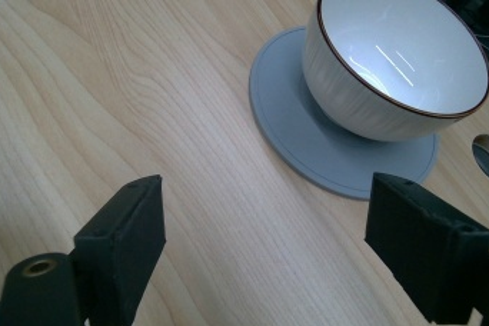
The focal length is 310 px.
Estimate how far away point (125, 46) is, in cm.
21.7
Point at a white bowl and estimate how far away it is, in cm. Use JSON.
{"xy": [385, 52], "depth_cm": 23.5}
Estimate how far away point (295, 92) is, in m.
0.232
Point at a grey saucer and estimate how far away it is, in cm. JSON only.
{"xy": [333, 156], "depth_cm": 21.7}
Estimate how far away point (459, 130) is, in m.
0.268
